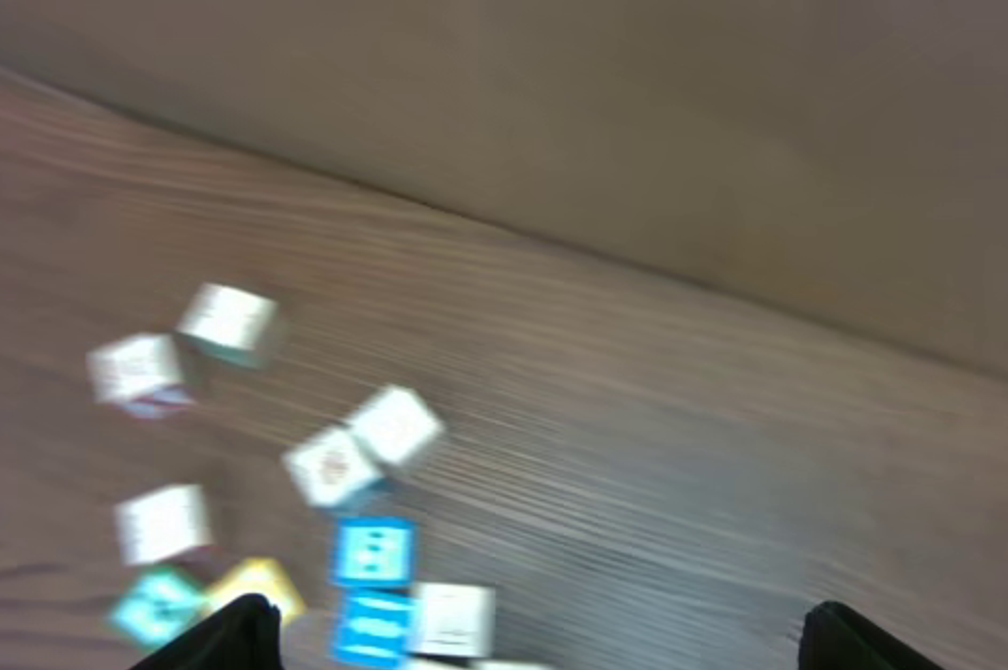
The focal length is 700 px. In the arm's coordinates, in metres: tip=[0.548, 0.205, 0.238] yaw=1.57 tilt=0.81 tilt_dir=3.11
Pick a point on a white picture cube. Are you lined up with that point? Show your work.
White picture cube: pixel (229, 323)
Where the gripper would land if it went straight down: (543, 652)
Gap right in the picture ≈ -0.162 m
Gap up in the picture ≈ 0.157 m
Picture right, in the arm's axes = (cos(yaw), sin(yaw)) = (cos(1.57), sin(1.57)) = (0.001, 1.000)
Picture up, in the arm's axes = (-sin(yaw), cos(yaw)) = (-1.000, 0.001)
Move = gap right × picture right + gap up × picture up = -0.162 × (0.001, 1.000) + 0.157 × (-1.000, 0.001) = (-0.157, -0.162) m
New position = tip + move = (0.548, 0.205) + (-0.157, -0.162) = (0.391, 0.043) m
Length of the move = √((-0.157)² + (-0.162)²) = 0.226 m
Lined up (within 0.02 m)? 0.226 ≥ 0.02, so no
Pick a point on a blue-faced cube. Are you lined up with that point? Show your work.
Blue-faced cube: pixel (376, 540)
Where the gripper would land if it went straight down: (543, 652)
Gap right in the picture ≈ -0.075 m
Gap up in the picture ≈ 0.047 m
Picture right, in the arm's axes = (cos(yaw), sin(yaw)) = (cos(1.57), sin(1.57)) = (0.001, 1.000)
Picture up, in the arm's axes = (-sin(yaw), cos(yaw)) = (-1.000, 0.001)
Move = gap right × picture right + gap up × picture up = -0.075 × (0.001, 1.000) + 0.047 × (-1.000, 0.001) = (-0.047, -0.075) m
New position = tip + move = (0.548, 0.205) + (-0.047, -0.075) = (0.501, 0.130) m
Length of the move = √((-0.047)² + (-0.075)²) = 0.089 m
Lined up (within 0.02 m)? 0.089 ≥ 0.02, so no
